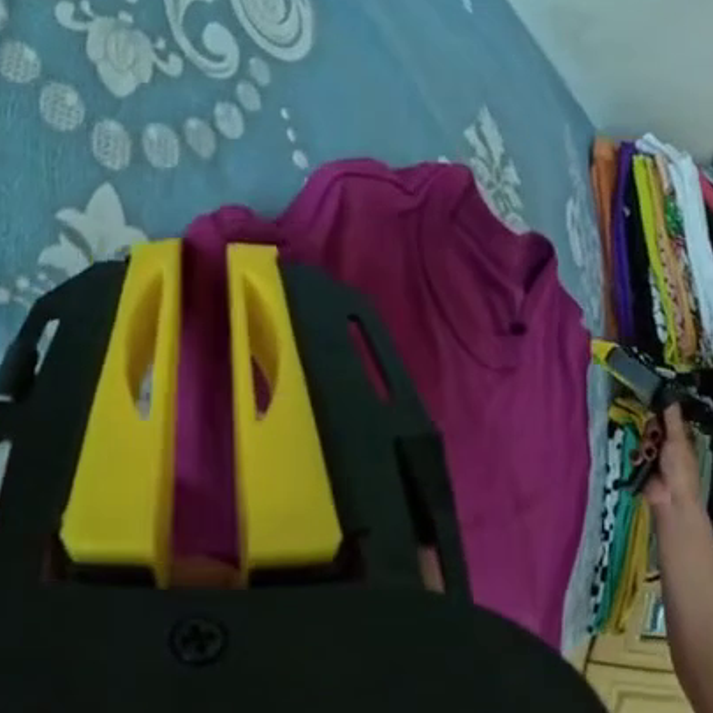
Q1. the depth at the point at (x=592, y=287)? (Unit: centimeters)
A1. About 132.5 cm from the camera.

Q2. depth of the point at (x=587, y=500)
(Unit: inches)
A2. Looks like 47.1 in.

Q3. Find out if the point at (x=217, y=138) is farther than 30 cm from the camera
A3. Yes.

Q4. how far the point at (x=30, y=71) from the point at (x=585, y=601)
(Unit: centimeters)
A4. Straight line: 162.4 cm.

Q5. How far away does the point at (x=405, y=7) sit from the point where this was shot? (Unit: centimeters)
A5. Looks like 61.8 cm.

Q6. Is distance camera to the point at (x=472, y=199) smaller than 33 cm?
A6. No.

